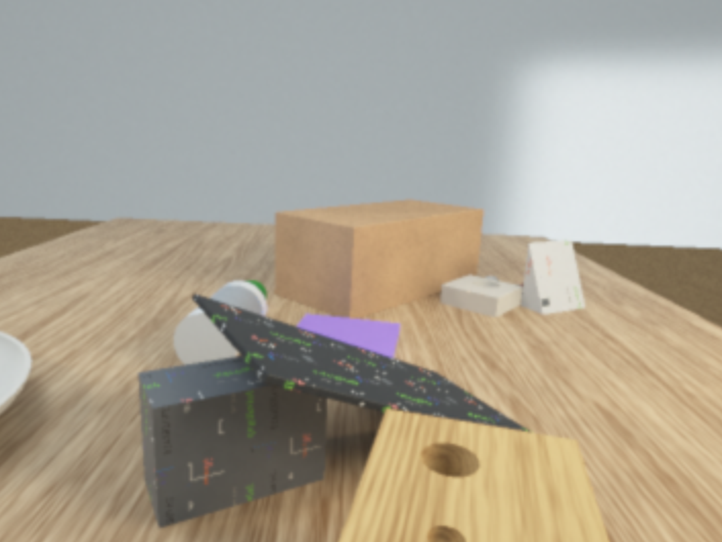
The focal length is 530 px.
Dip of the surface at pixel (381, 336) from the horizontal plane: 0 degrees
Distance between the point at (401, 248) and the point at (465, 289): 0.086 m
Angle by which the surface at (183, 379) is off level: 0 degrees
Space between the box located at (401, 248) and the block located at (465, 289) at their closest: 0.021 m
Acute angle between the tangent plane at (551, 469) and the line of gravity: 90 degrees
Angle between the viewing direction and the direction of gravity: 76 degrees
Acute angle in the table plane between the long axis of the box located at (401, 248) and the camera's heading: 41 degrees
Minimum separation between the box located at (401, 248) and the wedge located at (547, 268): 0.091 m
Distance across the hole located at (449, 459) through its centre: 0.020 m
